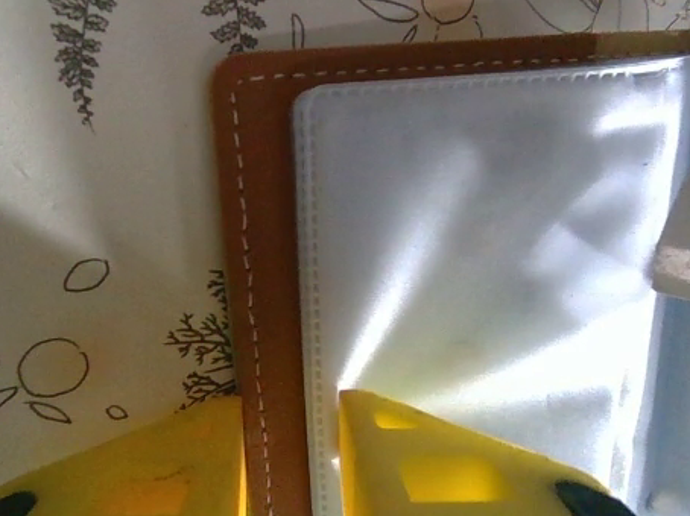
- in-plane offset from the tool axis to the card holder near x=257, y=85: 5 millimeters to the left, 51 millimeters up
